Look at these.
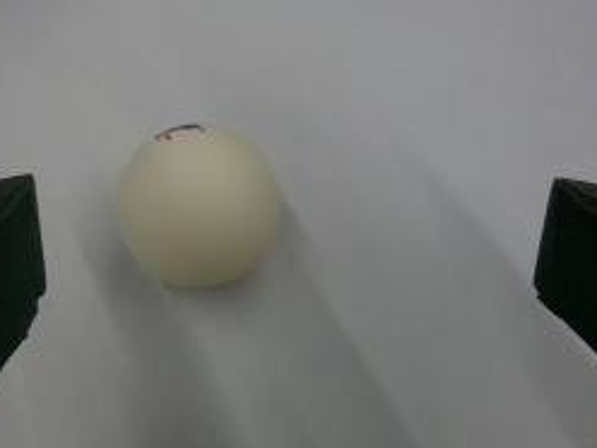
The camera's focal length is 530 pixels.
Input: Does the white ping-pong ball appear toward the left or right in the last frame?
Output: left
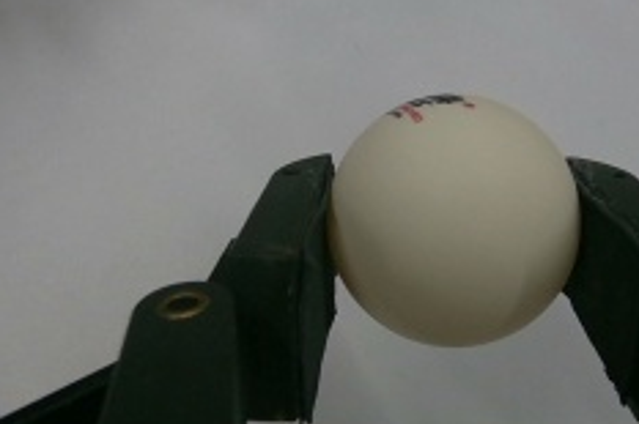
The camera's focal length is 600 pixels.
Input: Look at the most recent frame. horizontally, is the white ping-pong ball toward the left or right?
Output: right
